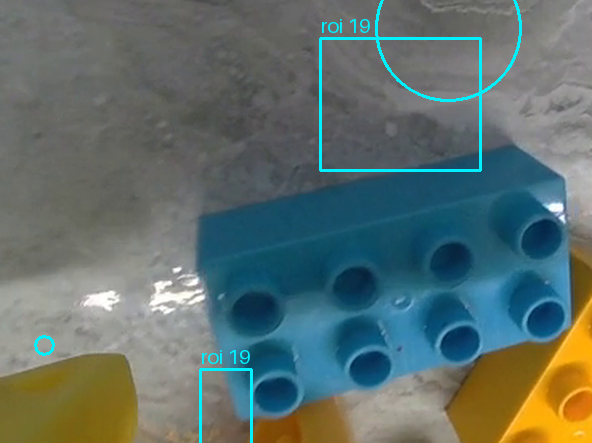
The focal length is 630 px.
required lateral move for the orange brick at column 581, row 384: Right.
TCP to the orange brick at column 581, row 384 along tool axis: 2 centimeters.
